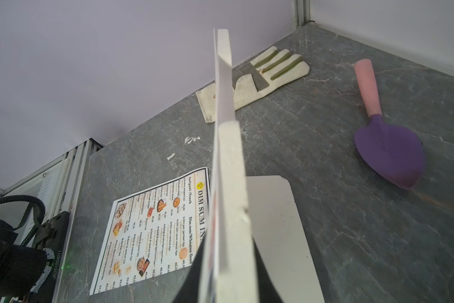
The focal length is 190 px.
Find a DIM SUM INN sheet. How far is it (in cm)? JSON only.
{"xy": [157, 220], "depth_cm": 31.8}
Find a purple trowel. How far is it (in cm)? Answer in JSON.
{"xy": [389, 146], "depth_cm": 25.1}
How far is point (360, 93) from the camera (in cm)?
32.7
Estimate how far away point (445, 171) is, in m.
0.221
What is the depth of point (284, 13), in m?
0.529
